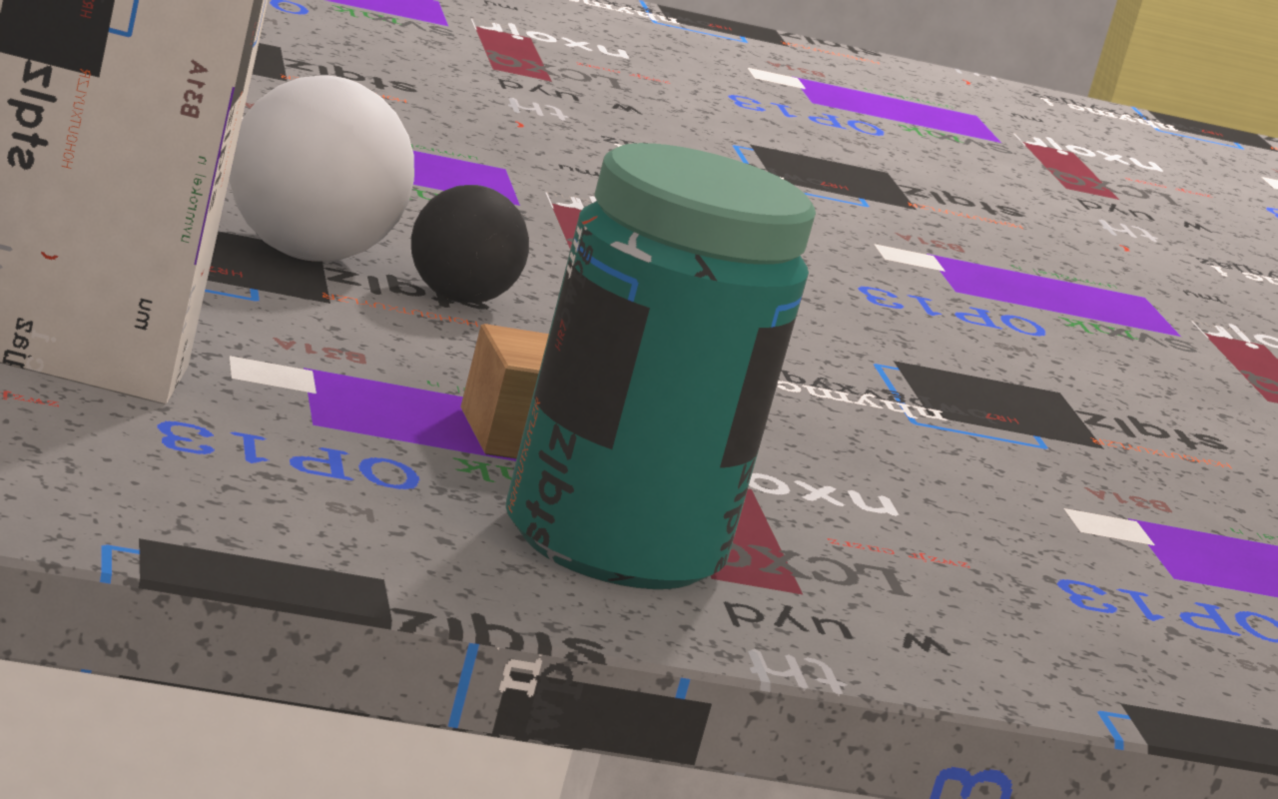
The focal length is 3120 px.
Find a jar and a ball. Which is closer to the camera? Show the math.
Jar: at (661, 366), depth ≈ 88.8 cm
Ball: at (469, 244), depth ≈ 110.6 cm
Compare the depths: 88.8 < 110.6
Closer: jar
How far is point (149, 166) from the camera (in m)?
0.937
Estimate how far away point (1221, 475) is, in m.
1.166
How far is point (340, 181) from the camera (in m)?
1.096
